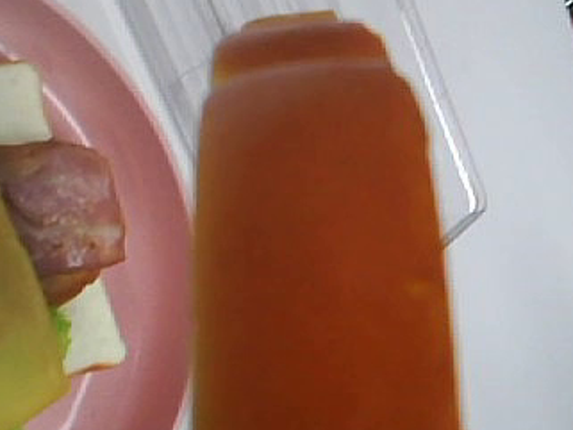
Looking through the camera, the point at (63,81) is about thirty-two centimetres away.
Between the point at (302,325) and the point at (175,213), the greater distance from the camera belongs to the point at (175,213).
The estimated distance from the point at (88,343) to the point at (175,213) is six centimetres.
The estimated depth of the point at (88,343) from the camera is thirty centimetres.
